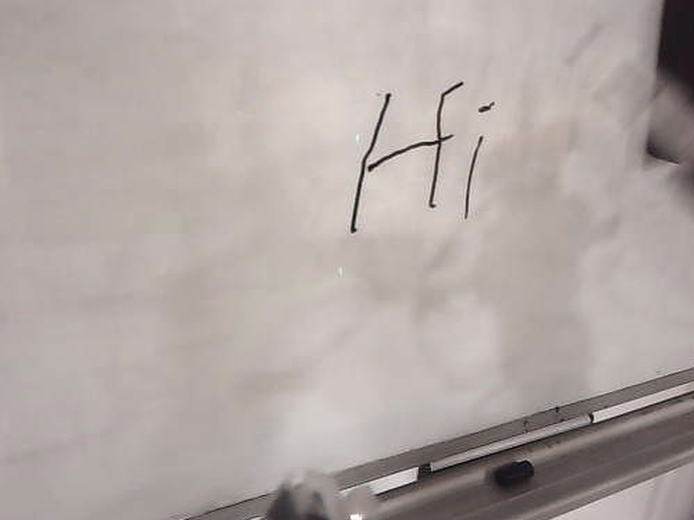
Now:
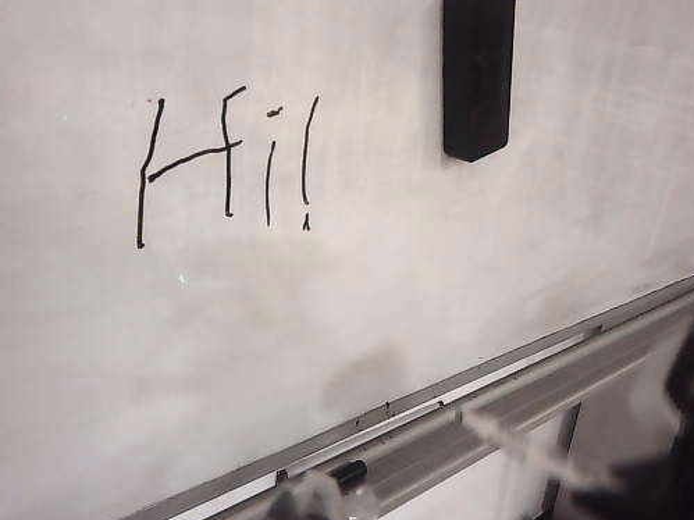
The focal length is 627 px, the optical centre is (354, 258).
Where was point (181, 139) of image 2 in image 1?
[400, 131]
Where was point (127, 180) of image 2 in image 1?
[349, 168]
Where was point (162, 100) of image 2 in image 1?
[388, 95]
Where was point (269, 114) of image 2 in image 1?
[480, 110]
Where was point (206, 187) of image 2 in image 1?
[416, 178]
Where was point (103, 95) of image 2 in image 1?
[340, 89]
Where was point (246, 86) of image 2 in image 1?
[464, 83]
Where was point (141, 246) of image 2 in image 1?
[353, 231]
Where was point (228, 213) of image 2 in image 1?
[432, 204]
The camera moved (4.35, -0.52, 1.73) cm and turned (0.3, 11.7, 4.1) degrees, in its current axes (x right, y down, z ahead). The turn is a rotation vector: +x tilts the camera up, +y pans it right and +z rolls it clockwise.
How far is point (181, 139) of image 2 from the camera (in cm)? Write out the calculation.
In image 1: (400, 131)
Lens distortion: small
With the camera's turn undone = (400, 131) rotated by (-0.3, -11.7, -4.1) degrees = (262, 135)
Disparity in x = 262 − 181 = 81 px
Pixels from centre = 262 − 354 = -92 px
Depth = (focal length × move right − pixels from centre × move ahead) / disparity = (627 × 4.35 − (-92) × 1.73) / 81 = (2727.45 − (-159.16)) / 81 = 2886.61 / 81 = 35.6 cm
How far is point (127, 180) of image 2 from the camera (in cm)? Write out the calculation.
In image 1: (349, 168)
Lens distortion: small
With the camera's turn undone = (349, 168) rotated by (-0.3, -11.7, -4.1) degrees = (213, 175)
Disparity in x = 213 − 127 = 86 px
Pixels from centre = 213 − 354 = -141 px
Depth = (focal length × move right − pixels from centre × move ahead) / disparity = (627 × 4.35 − (-141) × 1.73) / 86 = (2727.45 − (-243.93)) / 86 = 2971.38 / 86 = 34.6 cm
